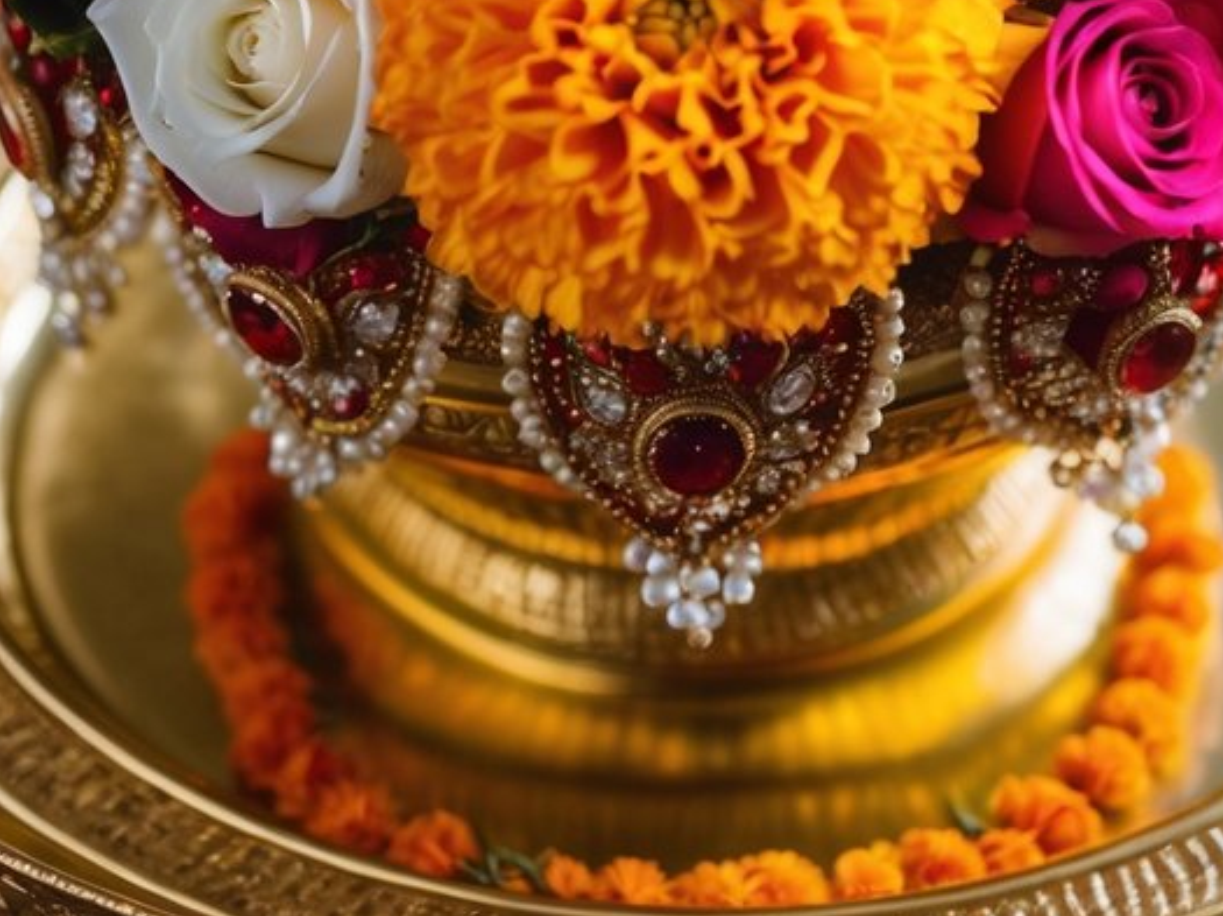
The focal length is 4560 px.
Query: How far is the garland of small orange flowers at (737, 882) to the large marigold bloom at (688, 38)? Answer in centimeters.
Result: 14.9 centimeters
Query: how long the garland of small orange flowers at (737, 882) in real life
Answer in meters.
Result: 0.146 meters
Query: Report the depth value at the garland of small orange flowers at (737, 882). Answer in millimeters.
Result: 672 millimeters
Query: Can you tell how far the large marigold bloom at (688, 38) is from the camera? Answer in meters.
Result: 0.596 meters
